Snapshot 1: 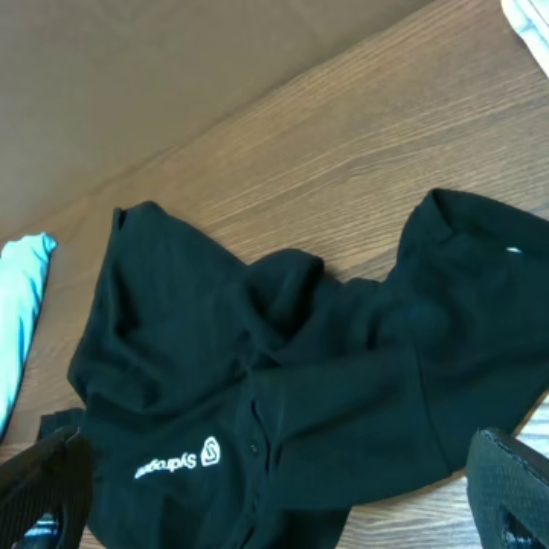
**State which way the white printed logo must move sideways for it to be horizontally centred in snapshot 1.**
right

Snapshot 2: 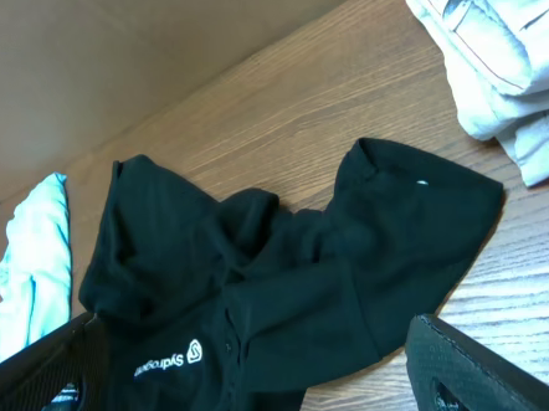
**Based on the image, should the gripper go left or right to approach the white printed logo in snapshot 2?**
left

